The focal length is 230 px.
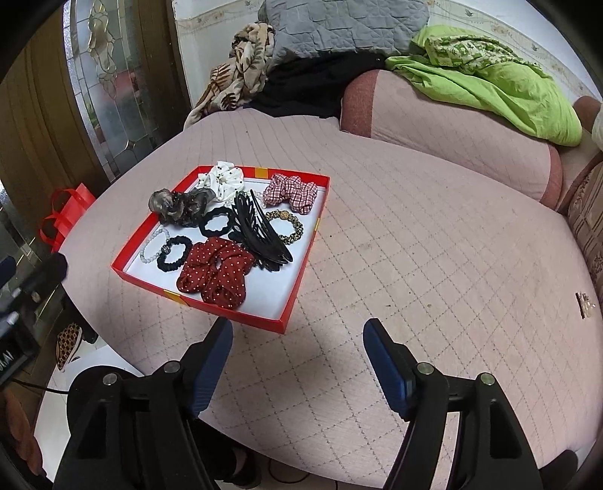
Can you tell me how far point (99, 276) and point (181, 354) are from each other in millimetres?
230

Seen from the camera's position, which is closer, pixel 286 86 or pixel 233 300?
pixel 233 300

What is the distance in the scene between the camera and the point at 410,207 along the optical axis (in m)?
0.361

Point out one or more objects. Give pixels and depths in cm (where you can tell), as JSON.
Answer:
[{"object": "small black hair tie", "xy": [172, 253]}, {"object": "white dotted scrunchie", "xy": [222, 181], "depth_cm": 37.7}, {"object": "green blanket", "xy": [490, 83]}, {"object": "red plaid scrunchie", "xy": [294, 192], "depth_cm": 32.2}, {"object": "grey-brown scrunchie", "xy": [176, 205], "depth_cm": 29.6}, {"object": "gold-brown bead bracelet", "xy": [288, 225]}]

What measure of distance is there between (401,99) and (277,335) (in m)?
0.663

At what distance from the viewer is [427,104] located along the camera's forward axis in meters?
0.458

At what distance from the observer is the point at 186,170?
47.1 cm

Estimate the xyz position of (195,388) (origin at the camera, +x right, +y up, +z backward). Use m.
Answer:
(-0.035, -0.043, -0.065)

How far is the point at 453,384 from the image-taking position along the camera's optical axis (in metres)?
0.063

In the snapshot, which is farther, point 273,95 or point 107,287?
point 273,95

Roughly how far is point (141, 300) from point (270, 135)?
0.504 m

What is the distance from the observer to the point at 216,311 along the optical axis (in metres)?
0.230

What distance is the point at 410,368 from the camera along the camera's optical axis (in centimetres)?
7.1

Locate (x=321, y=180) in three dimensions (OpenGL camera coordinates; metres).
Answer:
(0.041, 0.135, -0.373)

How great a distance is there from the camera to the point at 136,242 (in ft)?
0.981

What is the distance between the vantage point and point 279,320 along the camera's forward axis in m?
0.208

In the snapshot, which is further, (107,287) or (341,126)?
(341,126)

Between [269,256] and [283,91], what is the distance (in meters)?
0.664
